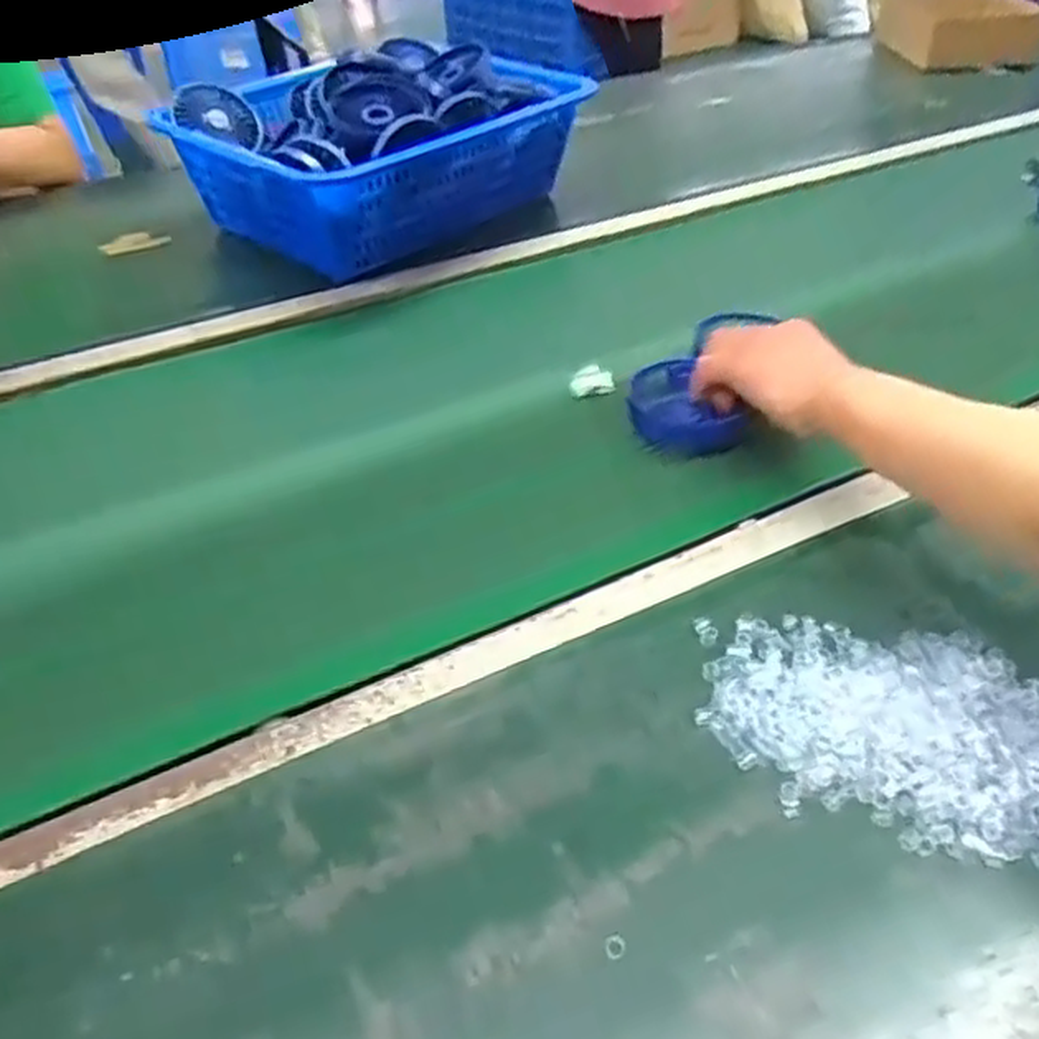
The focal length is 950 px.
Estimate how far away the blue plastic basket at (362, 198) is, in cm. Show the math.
Edge pixels: (205, 209), (598, 86)
True span ≈ 40.9 cm
Span in the image = √((598 − 205)² + (209 − 86)²) = 412 px
Distance from the camera = focal length × true span / span in the image = 950 × 40.9 / 412 = 94.3 cm
